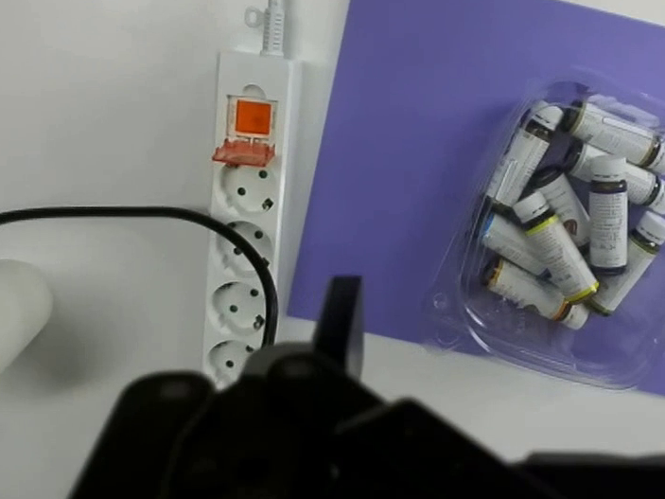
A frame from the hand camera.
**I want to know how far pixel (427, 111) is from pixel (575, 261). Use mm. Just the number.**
143

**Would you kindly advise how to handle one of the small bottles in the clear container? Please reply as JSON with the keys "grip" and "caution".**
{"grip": "Hold it gently around the body", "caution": "Avoid squeezing hard or knocking the neighbouring bottles"}

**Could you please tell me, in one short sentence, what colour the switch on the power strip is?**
The switch is orange.

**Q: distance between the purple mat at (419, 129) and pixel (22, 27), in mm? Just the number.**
269

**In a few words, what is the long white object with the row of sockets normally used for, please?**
Powering several electrical devices

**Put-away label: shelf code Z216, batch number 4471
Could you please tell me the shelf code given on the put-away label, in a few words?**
Shelf code Z216

